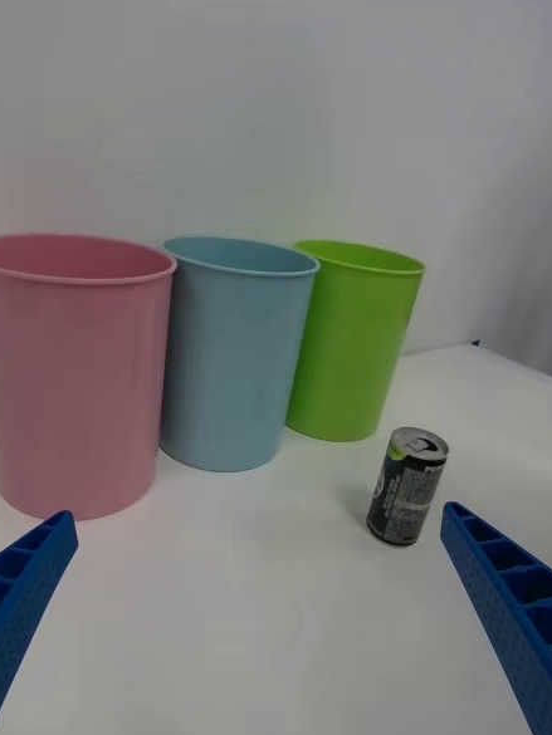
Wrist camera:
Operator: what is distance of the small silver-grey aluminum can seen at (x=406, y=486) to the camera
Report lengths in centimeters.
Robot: It's about 42.9 centimeters away.
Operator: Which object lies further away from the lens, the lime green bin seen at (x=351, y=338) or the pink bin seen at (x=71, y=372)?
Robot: the lime green bin
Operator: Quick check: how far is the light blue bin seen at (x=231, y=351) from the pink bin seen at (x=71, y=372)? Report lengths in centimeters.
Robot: approx 15.0 centimeters
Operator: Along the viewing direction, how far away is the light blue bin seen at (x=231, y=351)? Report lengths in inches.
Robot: Depth: 18.3 inches.
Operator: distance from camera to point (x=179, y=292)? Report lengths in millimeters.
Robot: 459 millimeters from the camera.
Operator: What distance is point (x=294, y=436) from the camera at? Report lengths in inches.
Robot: Approximately 24.4 inches.
